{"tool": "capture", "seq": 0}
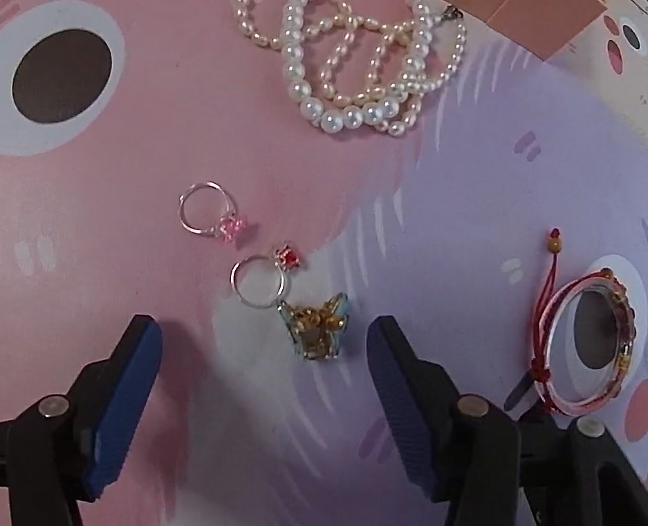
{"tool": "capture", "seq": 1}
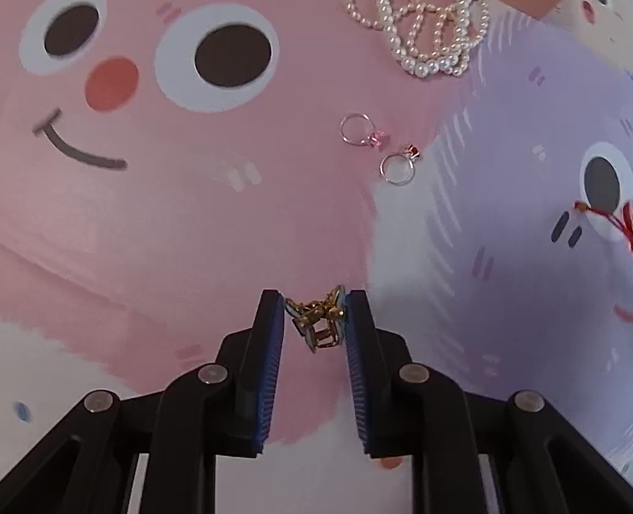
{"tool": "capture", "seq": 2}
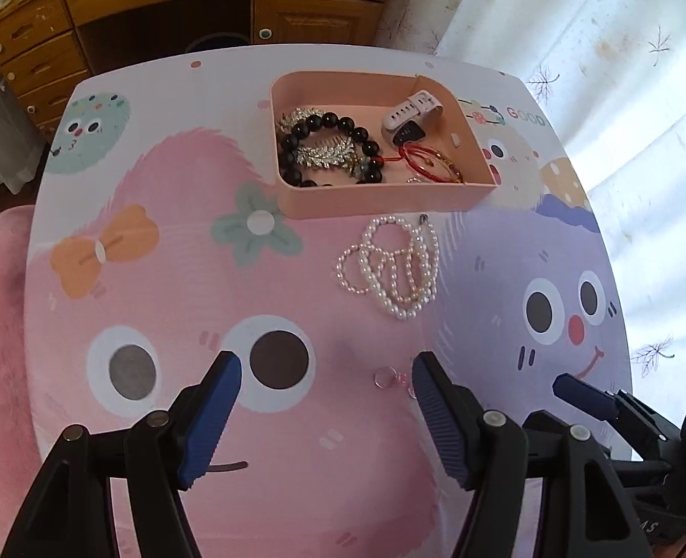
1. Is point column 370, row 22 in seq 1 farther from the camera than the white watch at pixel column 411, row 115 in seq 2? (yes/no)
No.
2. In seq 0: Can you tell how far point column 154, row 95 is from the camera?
13.1 cm.
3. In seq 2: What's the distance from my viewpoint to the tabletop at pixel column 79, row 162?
21.6 cm.
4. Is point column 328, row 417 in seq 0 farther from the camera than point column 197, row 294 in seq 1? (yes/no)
No.
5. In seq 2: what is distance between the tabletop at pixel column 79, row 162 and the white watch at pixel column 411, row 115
32.0 cm.
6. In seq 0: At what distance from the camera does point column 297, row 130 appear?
14.1 cm.
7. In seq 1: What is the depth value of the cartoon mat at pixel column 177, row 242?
17.7 cm.
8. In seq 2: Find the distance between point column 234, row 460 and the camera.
18.9 cm.
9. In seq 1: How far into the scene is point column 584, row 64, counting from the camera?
20.2 cm.
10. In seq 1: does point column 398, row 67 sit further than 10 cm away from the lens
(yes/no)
Yes.
